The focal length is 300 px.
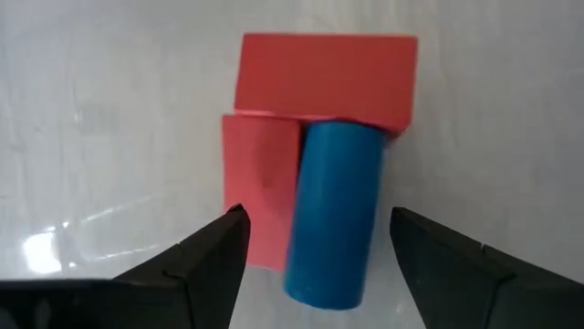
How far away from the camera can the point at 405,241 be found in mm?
95

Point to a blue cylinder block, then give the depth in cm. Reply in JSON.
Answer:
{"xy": [333, 219], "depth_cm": 10.1}

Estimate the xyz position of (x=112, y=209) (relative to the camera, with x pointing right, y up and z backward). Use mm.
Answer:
(-93, -22, -149)

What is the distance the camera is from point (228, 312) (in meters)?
0.085

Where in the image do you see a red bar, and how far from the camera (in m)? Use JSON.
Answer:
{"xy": [260, 184], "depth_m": 0.118}

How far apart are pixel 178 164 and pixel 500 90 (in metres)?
0.147

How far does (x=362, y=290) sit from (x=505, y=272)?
5.6 centimetres

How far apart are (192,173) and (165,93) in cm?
4.3

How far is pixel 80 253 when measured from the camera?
0.496 ft

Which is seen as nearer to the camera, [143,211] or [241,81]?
[241,81]

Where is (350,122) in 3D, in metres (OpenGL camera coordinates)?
(0.019, 0.015, -0.102)

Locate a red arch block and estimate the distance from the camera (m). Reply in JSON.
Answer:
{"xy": [324, 77], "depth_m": 0.102}

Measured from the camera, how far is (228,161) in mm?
117

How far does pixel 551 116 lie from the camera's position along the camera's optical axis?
117mm

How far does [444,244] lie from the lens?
75mm

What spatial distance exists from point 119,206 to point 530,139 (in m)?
0.189

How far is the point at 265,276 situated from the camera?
0.134 meters

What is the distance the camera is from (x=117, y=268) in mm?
147

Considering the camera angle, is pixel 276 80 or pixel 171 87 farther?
pixel 171 87
